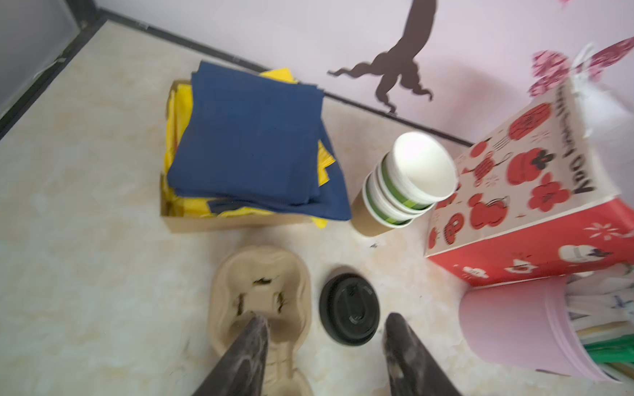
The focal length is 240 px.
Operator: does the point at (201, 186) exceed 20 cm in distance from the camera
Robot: Yes
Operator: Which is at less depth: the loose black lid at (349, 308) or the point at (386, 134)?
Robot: loose black lid at (349, 308)
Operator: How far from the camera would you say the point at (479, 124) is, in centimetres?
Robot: 61.3
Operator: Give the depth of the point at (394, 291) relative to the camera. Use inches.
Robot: 15.5
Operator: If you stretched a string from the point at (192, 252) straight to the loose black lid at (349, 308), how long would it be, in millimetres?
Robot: 224
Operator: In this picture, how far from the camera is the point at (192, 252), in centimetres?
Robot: 33.3
